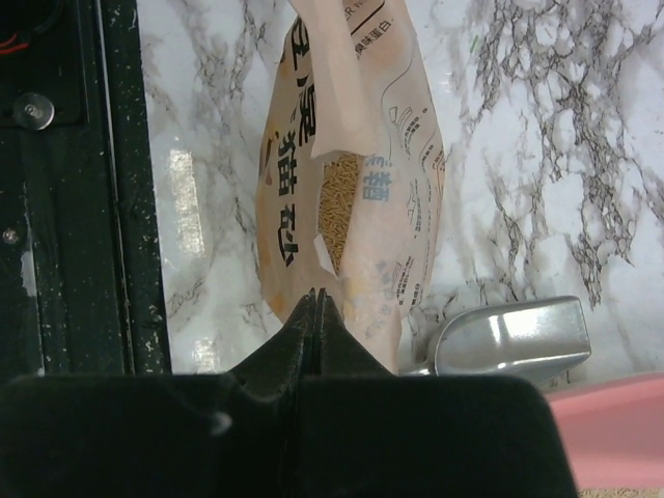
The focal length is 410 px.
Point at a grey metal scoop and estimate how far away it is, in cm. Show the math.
Position in the image: (531, 341)
Edge pixels: (428, 356), (587, 335)
Apparent size = √((587 - 428)² + (356 - 335)²) = 160 px
True size ≈ 13.6 cm
Depth = focal length · true size / apparent size = 410 · 13.6 / 160 = 34.9 cm
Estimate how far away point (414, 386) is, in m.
0.034
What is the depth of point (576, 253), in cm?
37.0
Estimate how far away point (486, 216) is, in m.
0.362
